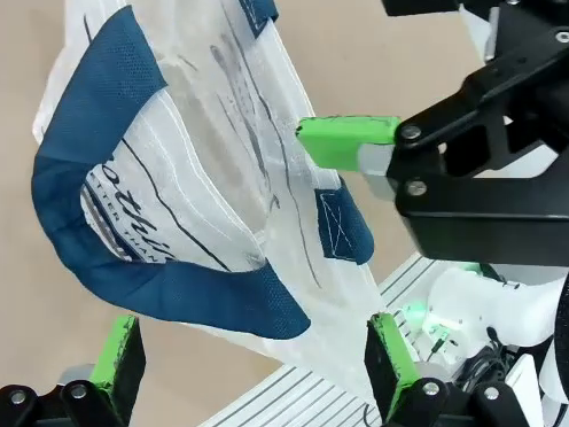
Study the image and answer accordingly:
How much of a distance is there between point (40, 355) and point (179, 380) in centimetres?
16.0

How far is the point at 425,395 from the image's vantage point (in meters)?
0.092

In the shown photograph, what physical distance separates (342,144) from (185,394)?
1.371 feet

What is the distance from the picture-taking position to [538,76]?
0.097 metres

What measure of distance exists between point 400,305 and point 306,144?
70.8 centimetres

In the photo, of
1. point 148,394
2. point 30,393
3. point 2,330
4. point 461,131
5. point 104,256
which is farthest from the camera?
point 148,394

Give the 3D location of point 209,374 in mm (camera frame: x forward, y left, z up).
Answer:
(459, 87, -190)

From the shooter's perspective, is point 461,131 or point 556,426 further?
point 556,426

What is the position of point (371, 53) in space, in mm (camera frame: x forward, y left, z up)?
(544, -123, 222)

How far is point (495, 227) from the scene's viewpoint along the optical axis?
0.090 m

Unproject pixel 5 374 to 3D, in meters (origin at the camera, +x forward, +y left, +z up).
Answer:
(0.351, 0.297, -0.178)

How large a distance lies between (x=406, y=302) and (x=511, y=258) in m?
0.729

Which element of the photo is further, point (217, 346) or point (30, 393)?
point (217, 346)

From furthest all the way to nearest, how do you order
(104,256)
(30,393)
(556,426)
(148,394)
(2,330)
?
(556,426)
(148,394)
(2,330)
(104,256)
(30,393)

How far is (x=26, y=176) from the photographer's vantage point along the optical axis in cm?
36.0

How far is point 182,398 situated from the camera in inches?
17.50

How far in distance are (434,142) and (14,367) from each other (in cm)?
45.2

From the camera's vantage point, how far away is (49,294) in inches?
14.77

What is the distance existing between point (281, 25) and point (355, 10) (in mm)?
127

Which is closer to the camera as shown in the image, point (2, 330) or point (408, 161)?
point (408, 161)

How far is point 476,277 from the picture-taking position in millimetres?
775

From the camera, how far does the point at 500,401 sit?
0.087m

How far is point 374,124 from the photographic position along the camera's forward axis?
4.68 inches
